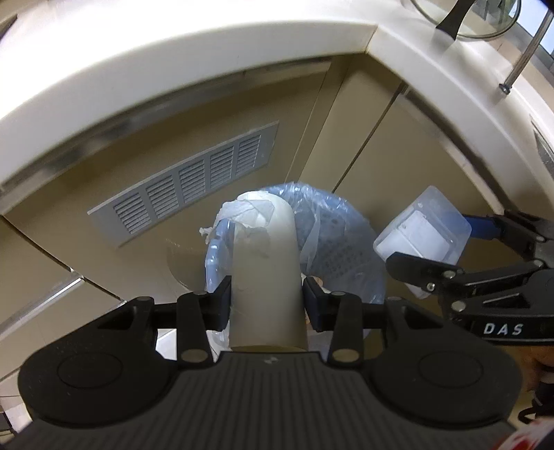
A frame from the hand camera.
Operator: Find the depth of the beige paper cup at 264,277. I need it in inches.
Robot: 5.2
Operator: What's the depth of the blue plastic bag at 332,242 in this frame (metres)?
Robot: 0.404
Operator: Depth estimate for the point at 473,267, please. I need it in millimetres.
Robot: 253
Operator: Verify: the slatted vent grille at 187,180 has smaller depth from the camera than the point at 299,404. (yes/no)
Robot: No
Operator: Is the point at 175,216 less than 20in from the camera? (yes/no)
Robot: Yes
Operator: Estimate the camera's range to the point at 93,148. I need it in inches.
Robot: 5.8
